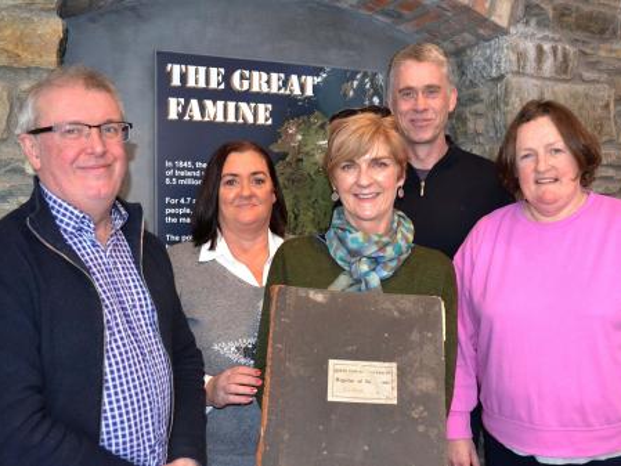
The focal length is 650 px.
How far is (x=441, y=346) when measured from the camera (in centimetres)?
135

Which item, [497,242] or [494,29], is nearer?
[497,242]

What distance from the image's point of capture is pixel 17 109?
227 centimetres

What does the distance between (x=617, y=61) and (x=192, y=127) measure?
81.9 inches

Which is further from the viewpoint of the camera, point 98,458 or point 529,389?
point 529,389

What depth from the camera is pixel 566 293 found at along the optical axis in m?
1.68

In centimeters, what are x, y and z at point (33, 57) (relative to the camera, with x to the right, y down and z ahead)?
(-94, -60, 227)

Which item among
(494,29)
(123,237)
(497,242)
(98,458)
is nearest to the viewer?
(98,458)

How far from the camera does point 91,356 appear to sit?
1.31 meters

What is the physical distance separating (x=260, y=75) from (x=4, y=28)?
111cm

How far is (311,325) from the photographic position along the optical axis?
4.40 ft

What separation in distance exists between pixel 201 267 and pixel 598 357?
1152mm

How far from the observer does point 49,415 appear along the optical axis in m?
1.25

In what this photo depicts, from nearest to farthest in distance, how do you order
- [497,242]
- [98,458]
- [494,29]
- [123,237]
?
[98,458] → [123,237] → [497,242] → [494,29]

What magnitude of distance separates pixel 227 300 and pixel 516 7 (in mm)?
1982

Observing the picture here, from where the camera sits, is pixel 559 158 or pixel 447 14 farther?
pixel 447 14

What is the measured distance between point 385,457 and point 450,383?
0.35 metres

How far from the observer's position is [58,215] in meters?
1.39

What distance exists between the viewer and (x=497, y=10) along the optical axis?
2887mm

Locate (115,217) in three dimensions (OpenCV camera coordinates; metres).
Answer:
(-0.46, -0.04, 1.55)

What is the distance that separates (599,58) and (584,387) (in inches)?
79.5

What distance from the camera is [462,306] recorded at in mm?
1876

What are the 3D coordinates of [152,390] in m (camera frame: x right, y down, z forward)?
(-0.34, 0.34, 1.43)
